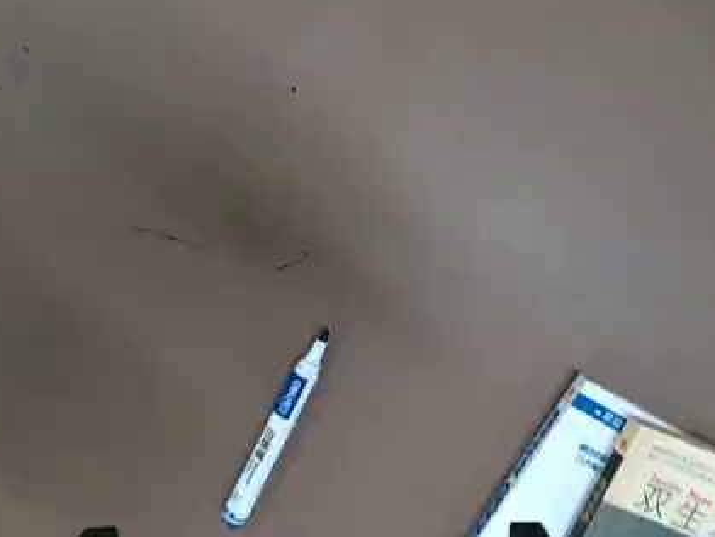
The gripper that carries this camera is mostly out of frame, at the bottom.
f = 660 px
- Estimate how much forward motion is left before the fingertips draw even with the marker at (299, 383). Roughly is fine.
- I'd say 23 centimeters.
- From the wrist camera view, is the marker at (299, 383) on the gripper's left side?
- yes
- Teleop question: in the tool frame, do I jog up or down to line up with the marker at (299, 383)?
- Move down.
